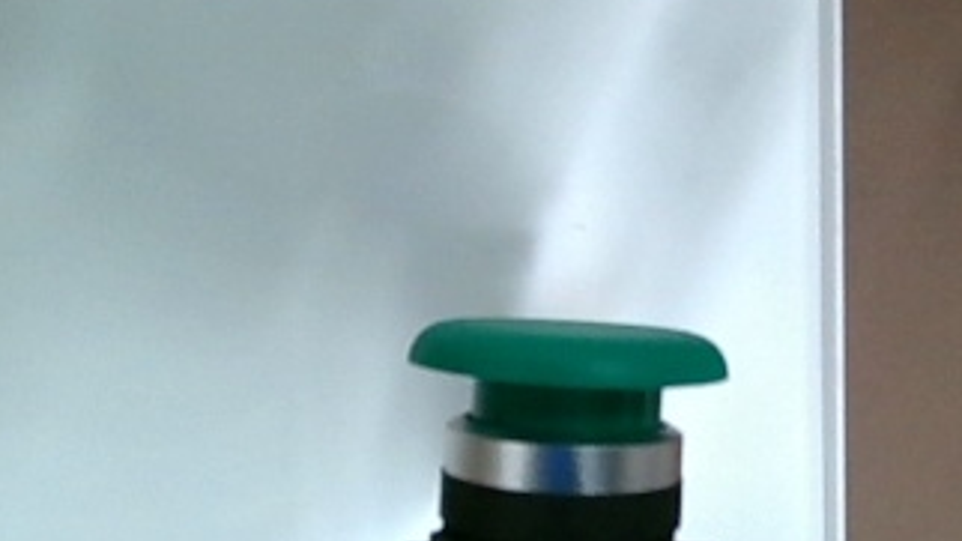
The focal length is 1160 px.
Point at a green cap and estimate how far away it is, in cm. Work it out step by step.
Pixel: (557, 381)
Endpoints: (563, 439), (569, 323)
Apparent size = √((569 − 563)² + (439 − 323)²) = 116 px
True size ≈ 1.3 cm
Distance = focal length × true size / apparent size = 1160 × 1.3 / 116 = 13.0 cm
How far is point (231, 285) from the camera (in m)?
0.235
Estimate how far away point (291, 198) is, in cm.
23.7
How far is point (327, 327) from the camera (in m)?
0.239
